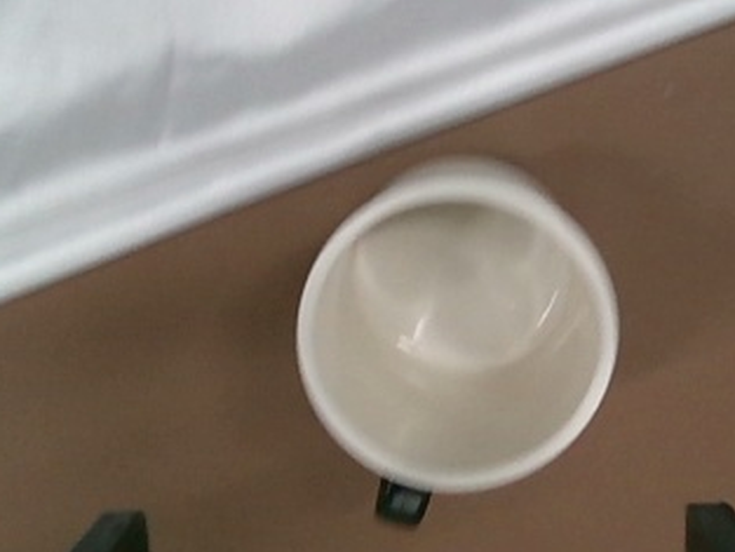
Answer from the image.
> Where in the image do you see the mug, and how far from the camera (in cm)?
(459, 325), 33.8 cm
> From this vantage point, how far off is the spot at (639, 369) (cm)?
Around 35.2 cm.
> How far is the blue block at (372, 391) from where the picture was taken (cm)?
No blue block in view.
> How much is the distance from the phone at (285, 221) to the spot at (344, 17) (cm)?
Not in view.
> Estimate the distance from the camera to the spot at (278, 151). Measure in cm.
Around 34.0 cm.
